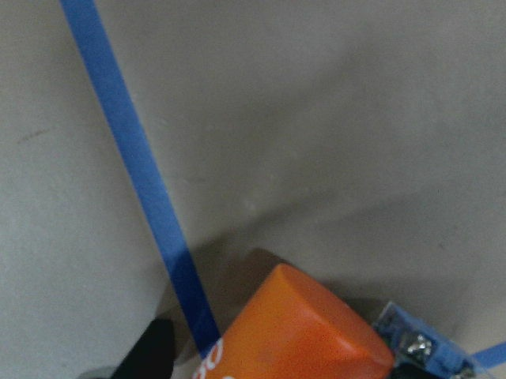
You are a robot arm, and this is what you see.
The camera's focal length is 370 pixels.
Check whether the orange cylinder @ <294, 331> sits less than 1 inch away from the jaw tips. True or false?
false
